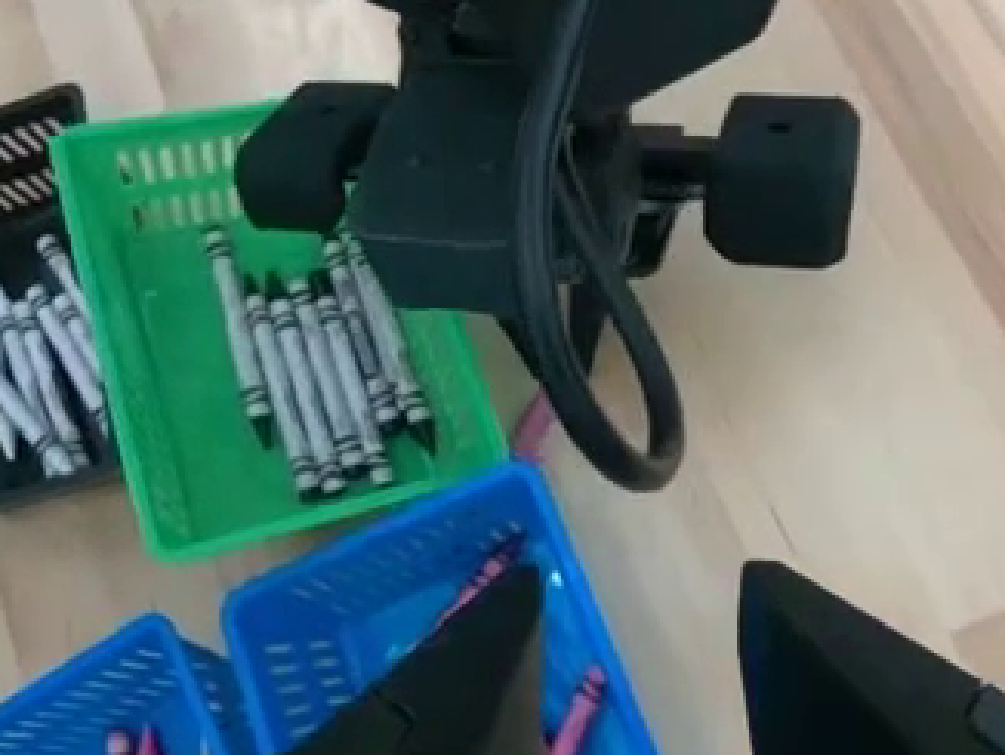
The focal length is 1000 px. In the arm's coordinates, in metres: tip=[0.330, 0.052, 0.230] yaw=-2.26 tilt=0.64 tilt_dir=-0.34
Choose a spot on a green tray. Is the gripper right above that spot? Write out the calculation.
Green tray: pixel (143, 167)
Where the gripper would land: (758, 642)
Error right in the image ≈ -0.213 m
Error up in the image ≈ 0.168 m
Image right, in the arm's axes = (cos(yaw), sin(yaw)) = (cos(-2.26), sin(-2.26)) = (-0.636, -0.772)
Image up, in the arm's axes = (-sin(yaw), cos(yaw)) = (0.772, -0.636)
Move = error right · image right + error up · image up = -0.213 · (-0.636, -0.772) + 0.168 · (0.772, -0.636) = (0.265, 0.058) m
Target = tip + move = (0.330, 0.052) + (0.265, 0.058) = (0.595, 0.110) m
Distance to move = √(0.265² + 0.058²) = 0.271 m
Lined up (within 0.02 m)? 0.271 ≥ 0.02, so no
